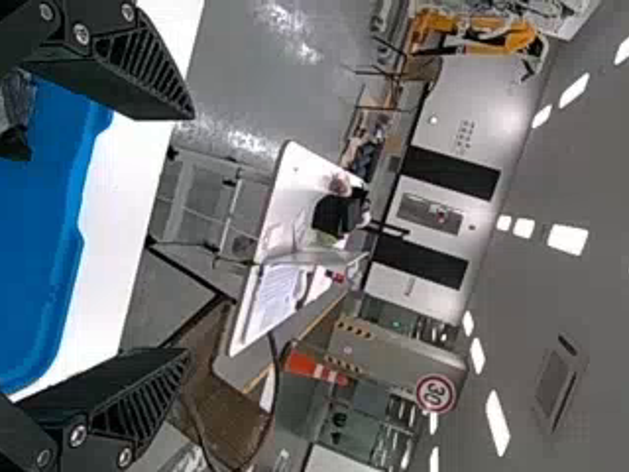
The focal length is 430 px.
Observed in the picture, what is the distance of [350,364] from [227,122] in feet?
20.142

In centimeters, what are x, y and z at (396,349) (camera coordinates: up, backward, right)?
(-200.9, -747.4, 145.6)

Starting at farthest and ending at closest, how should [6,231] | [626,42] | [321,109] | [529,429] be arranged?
[626,42], [529,429], [321,109], [6,231]

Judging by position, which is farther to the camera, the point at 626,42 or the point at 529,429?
the point at 626,42

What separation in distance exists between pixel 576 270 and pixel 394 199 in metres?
5.052

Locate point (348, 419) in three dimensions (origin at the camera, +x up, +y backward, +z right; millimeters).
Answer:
(-4033, -9289, 766)

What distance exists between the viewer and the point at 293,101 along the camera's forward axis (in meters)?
3.015

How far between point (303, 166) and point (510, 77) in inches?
347.52

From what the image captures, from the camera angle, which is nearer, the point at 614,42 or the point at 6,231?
the point at 6,231

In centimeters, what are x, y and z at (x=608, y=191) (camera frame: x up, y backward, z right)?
(44.4, -401.2, 293.6)

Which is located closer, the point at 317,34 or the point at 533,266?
the point at 317,34

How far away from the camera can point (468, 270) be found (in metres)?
8.780

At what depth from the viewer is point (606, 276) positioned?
11.499 feet

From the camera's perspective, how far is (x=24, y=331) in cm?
34.3

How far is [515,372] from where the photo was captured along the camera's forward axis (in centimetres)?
492.4

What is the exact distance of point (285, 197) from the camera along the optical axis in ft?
3.915

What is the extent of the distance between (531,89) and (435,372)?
6.032 meters

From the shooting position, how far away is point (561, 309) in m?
4.240

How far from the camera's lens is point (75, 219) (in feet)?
1.111

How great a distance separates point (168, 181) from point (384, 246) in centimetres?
753.6

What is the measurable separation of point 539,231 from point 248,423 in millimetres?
5406

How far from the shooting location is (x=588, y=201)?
440.3 cm

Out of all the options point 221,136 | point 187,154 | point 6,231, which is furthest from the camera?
point 221,136
